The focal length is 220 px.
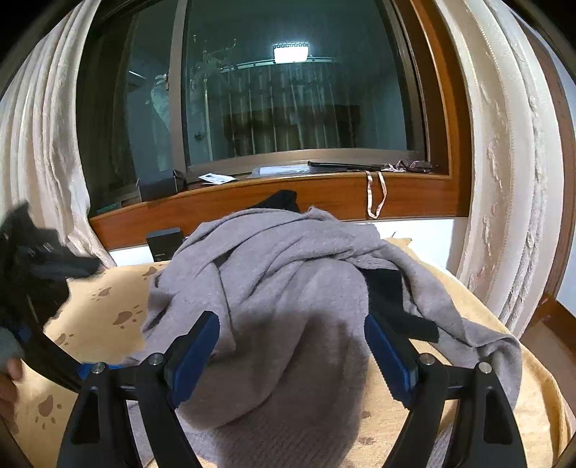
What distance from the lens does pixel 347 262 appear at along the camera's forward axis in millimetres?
215

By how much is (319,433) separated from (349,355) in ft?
0.221

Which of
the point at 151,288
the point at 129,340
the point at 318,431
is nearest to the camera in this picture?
the point at 318,431

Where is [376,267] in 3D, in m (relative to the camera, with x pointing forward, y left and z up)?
(0.221, -0.089, -0.014)

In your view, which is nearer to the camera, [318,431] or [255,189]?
[318,431]

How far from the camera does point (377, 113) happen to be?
20.61 inches

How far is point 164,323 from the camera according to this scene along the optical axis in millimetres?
171

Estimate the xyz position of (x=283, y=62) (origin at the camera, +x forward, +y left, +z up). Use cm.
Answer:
(46.4, 2.3, 55.0)

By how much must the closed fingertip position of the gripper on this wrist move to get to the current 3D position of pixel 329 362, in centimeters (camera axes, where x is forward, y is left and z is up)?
(3.2, -3.0, -5.1)

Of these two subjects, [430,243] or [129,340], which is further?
[430,243]

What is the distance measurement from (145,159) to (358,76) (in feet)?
2.360

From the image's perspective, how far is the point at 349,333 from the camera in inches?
6.68

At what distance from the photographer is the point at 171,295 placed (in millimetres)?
198

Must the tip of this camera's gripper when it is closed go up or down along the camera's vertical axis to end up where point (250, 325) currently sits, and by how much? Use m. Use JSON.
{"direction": "down", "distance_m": 0.026}

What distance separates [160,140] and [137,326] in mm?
570

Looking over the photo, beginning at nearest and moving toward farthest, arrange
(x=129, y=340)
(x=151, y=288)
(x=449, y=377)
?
(x=449, y=377), (x=151, y=288), (x=129, y=340)

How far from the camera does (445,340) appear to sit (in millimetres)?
195

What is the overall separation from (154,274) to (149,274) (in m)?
0.018

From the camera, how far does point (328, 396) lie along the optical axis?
0.141m

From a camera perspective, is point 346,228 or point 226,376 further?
point 346,228

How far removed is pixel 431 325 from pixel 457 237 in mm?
518

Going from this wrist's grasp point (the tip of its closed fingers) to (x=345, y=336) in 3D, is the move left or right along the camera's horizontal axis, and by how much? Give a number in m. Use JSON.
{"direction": "right", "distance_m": 0.043}

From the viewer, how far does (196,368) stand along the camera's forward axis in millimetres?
75

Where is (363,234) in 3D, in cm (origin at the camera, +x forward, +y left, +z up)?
(24.8, -8.4, 2.2)

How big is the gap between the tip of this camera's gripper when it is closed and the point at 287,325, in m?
0.058

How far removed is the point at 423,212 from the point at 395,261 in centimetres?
36.5

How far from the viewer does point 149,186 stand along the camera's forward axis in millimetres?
430
